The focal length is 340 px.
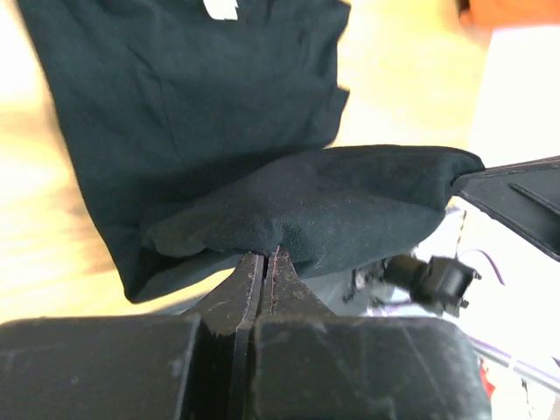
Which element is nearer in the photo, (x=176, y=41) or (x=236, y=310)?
(x=236, y=310)

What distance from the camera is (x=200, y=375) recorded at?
0.141ft

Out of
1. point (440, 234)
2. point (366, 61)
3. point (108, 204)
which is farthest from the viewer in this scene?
point (440, 234)

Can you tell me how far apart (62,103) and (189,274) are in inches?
5.79

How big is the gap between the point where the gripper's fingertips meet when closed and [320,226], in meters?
0.04

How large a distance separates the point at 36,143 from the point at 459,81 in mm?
657

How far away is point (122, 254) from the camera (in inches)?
10.93

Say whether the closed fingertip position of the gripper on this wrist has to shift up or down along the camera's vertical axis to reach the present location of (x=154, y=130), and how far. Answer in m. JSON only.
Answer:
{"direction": "up", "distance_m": 0.085}

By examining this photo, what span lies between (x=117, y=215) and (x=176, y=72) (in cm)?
12.4

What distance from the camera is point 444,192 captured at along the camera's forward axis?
0.762 feet

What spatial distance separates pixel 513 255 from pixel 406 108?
45.3 centimetres

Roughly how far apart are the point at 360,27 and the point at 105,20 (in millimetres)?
295

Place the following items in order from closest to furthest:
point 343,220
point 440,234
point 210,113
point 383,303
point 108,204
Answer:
point 343,220, point 108,204, point 210,113, point 383,303, point 440,234

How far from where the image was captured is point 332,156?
0.821 ft

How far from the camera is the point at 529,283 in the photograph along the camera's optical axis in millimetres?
716

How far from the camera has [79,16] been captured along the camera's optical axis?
22.7 centimetres

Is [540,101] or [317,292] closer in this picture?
[317,292]

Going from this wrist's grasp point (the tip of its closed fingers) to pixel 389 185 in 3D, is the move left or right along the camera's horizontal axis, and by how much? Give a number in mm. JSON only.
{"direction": "right", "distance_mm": 79}

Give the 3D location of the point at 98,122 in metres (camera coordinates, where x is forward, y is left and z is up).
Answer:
(0.249, 0.135, 0.068)

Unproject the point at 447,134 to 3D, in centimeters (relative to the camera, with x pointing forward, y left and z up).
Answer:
(64.5, -31.3, 15.3)

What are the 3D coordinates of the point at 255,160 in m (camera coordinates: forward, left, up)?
(0.354, 0.027, 0.056)

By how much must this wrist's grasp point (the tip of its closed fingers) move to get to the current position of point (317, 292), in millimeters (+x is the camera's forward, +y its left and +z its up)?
(347, -56, -96)

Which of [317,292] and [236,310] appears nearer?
[236,310]

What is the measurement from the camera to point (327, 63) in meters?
0.38

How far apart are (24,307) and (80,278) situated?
41mm

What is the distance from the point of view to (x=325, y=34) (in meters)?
0.37

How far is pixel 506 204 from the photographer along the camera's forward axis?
0.23 meters
